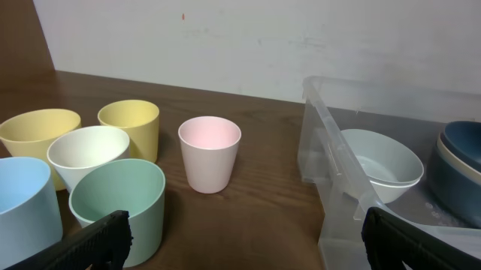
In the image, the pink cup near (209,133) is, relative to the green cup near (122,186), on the right.
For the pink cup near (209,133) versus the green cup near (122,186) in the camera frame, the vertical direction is up.
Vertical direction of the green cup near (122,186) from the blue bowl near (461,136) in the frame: down
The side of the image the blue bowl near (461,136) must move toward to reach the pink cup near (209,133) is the left.
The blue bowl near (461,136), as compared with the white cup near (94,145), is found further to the right in the image.
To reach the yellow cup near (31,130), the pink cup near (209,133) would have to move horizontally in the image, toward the left.
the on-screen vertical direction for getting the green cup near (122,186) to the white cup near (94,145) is up
